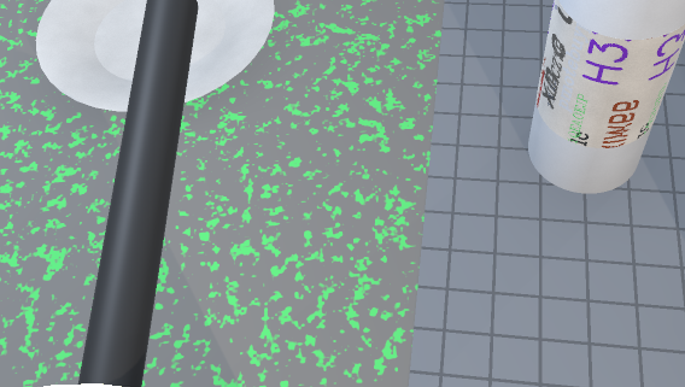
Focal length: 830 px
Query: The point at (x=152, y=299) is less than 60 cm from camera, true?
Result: yes
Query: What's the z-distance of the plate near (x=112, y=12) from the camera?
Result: About 55.0 cm.
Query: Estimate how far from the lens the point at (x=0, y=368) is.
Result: 41.4 cm or so.
